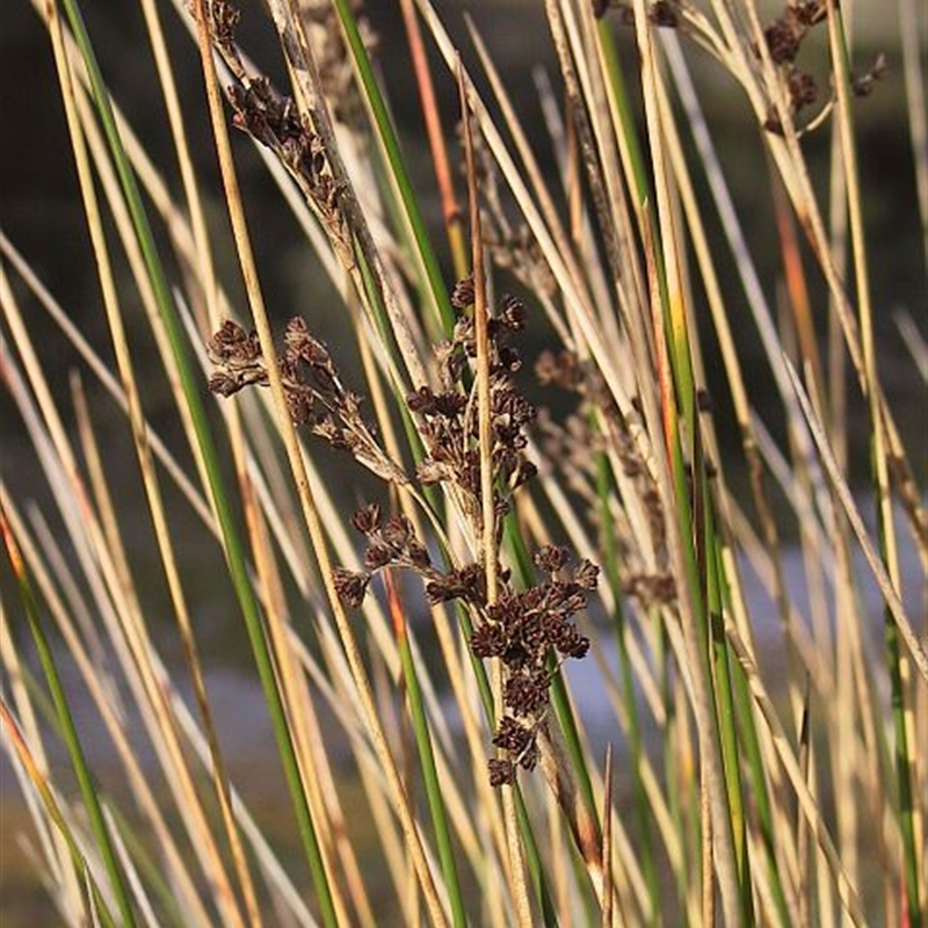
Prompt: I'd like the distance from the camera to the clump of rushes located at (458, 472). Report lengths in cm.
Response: 44.4

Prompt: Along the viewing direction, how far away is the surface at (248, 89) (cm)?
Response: 44.1

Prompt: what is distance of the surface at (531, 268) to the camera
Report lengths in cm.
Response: 60.0

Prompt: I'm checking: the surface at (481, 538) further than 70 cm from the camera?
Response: no

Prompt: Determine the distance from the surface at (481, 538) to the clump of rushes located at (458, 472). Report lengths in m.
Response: 0.012

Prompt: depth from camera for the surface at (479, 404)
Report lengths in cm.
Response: 44.1

